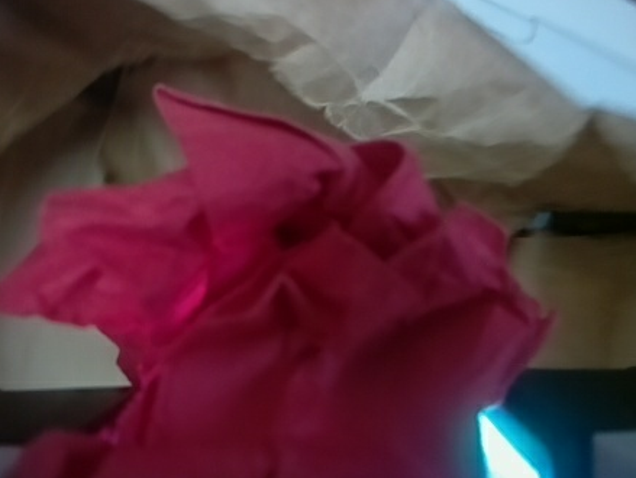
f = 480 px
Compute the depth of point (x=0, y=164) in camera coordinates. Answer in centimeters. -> Around 14.0 centimeters.
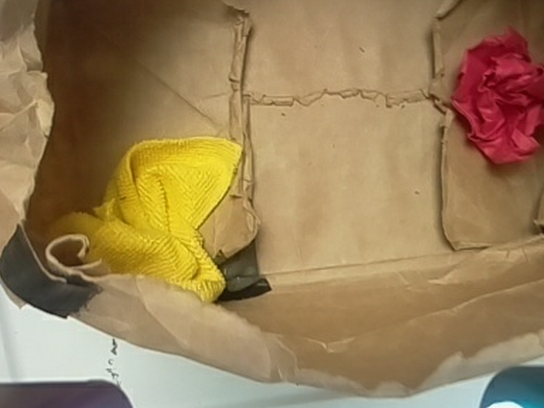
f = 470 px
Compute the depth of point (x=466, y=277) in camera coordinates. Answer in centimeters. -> Around 23.3 centimeters.
